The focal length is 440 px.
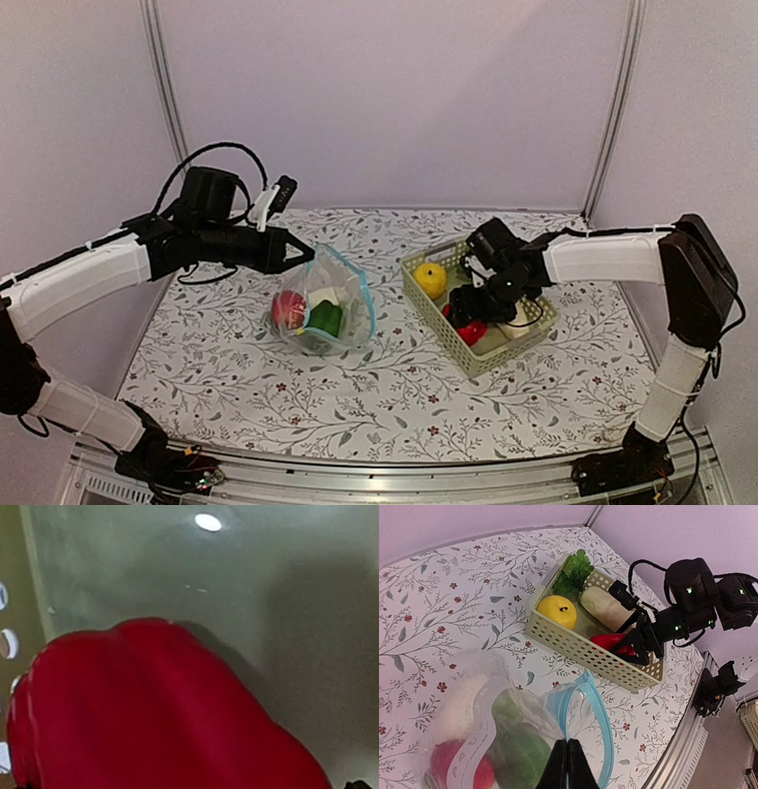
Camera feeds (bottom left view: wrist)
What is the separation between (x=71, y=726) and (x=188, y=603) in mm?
61

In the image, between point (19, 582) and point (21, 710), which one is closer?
point (21, 710)

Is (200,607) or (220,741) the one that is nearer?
(220,741)

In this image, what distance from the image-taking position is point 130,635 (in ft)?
0.32

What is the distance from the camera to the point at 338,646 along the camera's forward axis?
124mm

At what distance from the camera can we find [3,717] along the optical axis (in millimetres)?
114

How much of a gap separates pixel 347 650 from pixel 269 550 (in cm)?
3.7

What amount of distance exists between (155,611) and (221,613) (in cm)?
2.0

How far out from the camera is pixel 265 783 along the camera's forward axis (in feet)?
0.27

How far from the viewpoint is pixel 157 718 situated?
0.09 meters

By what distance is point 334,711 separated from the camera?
0.13 m

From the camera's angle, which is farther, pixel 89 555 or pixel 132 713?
pixel 89 555

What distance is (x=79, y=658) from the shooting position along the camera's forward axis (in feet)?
0.29

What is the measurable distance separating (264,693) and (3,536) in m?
0.09

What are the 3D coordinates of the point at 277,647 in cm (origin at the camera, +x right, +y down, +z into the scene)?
(2.6, 0.0, 12.8)

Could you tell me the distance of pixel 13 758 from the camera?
0.09 metres

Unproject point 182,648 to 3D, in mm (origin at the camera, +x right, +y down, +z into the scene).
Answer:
(-2, 0, 97)

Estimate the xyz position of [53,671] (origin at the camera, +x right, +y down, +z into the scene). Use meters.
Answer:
(-0.027, 0.005, 0.086)

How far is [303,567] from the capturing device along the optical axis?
0.12 meters

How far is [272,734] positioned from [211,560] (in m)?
0.06

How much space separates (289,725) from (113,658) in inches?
2.57
